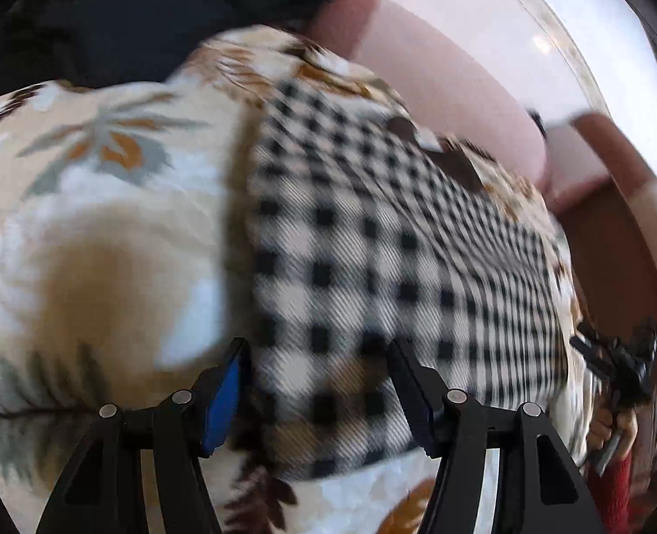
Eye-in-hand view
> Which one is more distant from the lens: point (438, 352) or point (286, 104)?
point (286, 104)
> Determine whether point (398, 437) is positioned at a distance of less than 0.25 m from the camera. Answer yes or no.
yes
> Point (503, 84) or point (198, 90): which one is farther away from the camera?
point (503, 84)
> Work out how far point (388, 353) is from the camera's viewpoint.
0.115 m
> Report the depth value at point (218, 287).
0.122 m
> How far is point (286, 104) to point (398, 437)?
0.227 m
